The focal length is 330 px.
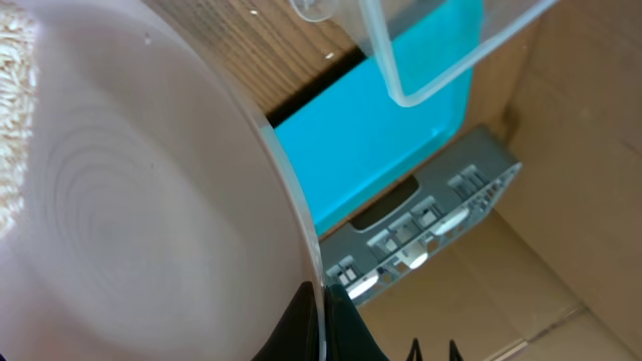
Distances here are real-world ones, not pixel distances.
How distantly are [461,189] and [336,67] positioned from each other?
1.388 feet

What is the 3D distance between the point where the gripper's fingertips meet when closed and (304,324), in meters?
0.03

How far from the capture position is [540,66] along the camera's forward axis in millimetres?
490

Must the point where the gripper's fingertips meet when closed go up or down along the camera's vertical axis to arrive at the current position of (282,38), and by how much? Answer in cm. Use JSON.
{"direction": "up", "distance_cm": 13.5}

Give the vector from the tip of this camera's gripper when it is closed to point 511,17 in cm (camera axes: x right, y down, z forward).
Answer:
(10.5, -12.4, 8.2)

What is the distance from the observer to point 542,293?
3.313 feet

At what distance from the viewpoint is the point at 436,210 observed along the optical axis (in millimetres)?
614

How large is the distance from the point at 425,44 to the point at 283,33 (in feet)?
0.56

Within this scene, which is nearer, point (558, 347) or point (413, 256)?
point (413, 256)

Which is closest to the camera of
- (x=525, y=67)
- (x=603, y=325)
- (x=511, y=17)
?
(x=511, y=17)

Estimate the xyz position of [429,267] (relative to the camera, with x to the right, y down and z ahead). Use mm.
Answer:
(376, 302, 1142)

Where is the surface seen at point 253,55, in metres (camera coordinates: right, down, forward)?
(-0.049, -0.088, 0.228)

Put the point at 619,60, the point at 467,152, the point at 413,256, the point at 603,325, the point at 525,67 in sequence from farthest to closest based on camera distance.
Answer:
the point at 603,325 > the point at 413,256 > the point at 467,152 > the point at 525,67 > the point at 619,60

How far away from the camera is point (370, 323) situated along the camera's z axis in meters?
1.15

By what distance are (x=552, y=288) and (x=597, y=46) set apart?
0.88 metres

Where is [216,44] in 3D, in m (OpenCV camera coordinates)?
(-0.068, -0.087, 0.206)

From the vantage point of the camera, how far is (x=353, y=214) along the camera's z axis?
62.5cm

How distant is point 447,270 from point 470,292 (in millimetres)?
97

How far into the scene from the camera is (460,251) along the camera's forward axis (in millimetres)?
1122

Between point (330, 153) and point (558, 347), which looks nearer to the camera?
point (330, 153)

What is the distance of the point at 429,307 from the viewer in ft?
3.64

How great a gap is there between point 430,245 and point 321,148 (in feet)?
2.26

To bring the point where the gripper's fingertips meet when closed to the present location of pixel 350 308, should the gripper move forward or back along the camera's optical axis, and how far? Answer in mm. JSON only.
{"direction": "back", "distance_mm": 20}

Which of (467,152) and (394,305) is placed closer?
(467,152)

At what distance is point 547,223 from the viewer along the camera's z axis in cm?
80.8

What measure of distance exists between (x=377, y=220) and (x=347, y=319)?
0.57m

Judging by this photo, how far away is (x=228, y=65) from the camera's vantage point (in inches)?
8.80
